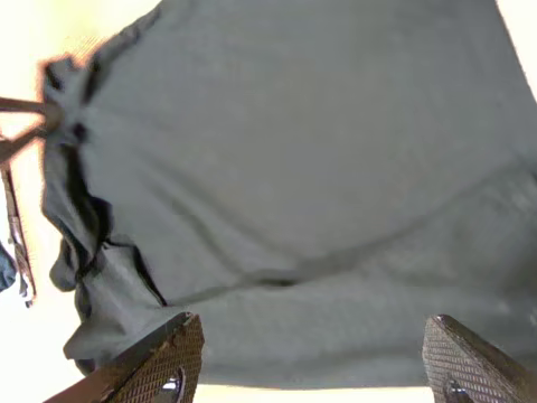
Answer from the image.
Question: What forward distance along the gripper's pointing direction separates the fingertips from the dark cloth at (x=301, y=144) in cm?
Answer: 19.4 cm

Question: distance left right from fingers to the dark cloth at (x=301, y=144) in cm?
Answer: Left by 0.9 cm

